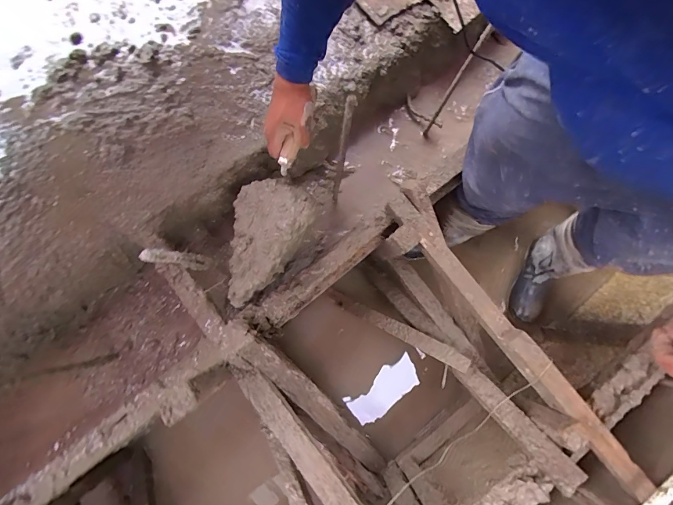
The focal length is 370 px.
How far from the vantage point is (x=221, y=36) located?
2.429 feet

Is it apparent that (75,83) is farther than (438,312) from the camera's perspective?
No

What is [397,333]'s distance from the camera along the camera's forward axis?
37.84 inches

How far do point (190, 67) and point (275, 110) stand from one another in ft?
0.923

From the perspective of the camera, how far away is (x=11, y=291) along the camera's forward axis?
628 millimetres

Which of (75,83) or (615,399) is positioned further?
(615,399)

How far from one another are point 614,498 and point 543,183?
652 millimetres

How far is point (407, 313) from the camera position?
3.306ft

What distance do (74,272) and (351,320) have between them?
3.175ft

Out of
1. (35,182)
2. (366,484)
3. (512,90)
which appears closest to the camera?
(512,90)

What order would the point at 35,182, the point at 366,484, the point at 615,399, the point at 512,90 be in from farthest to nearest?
the point at 366,484
the point at 615,399
the point at 35,182
the point at 512,90

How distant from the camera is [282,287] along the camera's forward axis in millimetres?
743

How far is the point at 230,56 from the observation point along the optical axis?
73.3 centimetres

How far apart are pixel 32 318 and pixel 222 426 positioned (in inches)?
30.58

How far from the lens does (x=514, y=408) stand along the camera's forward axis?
0.788 metres

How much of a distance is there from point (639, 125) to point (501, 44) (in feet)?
2.557

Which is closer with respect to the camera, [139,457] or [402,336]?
[402,336]

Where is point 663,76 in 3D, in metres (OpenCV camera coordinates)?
(0.180, -0.097, 0.202)

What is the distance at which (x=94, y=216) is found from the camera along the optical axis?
672mm

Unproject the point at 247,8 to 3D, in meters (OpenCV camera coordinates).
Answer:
(-0.185, -0.503, 0.746)

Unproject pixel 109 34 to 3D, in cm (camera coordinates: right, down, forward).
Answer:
(-45.2, -43.4, 71.6)

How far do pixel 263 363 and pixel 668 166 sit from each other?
62.9 cm

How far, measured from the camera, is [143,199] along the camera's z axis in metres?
0.690
